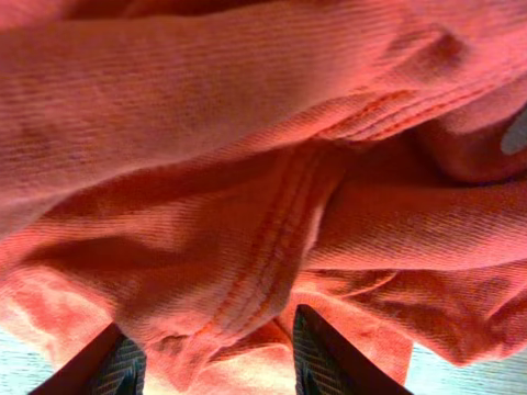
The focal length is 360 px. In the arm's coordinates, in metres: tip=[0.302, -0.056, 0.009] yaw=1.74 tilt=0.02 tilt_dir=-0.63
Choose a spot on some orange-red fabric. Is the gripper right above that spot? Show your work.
Orange-red fabric: pixel (200, 199)
Spot straight below the gripper: (220, 288)
Gap right in the picture ~ -0.005 m
Gap up in the picture ~ 0.036 m
Picture right, in the arm's axes = (cos(yaw), sin(yaw)) = (cos(1.74), sin(1.74)) = (-0.168, 0.986)
Picture up, in the arm's axes = (-sin(yaw), cos(yaw)) = (-0.986, -0.168)
Move = gap right * picture right + gap up * picture up = -0.005 * (-0.168, 0.986) + 0.036 * (-0.986, -0.168) = (-0.035, -0.011) m
New position = tip + move = (0.302, -0.056) + (-0.035, -0.011) = (0.267, -0.067) m
Length of the move = sqrt((-0.035)**2 + (-0.011)**2) = 0.037 m
Lined up (within 0.02 m)? 0.037 >= 0.02, so no
